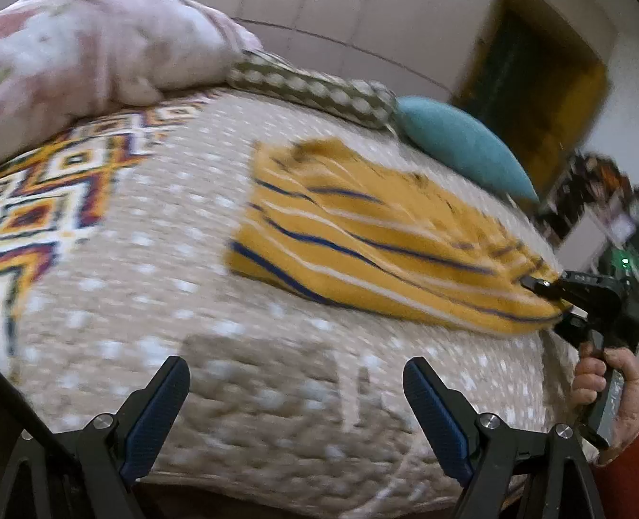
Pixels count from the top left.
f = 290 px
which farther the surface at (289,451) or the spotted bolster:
the spotted bolster
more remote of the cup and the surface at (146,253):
cup not visible
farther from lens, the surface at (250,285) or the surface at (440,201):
the surface at (440,201)
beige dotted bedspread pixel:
(166,265)
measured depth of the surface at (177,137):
337 mm
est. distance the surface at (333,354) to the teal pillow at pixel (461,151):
627 mm
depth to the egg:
egg not visible
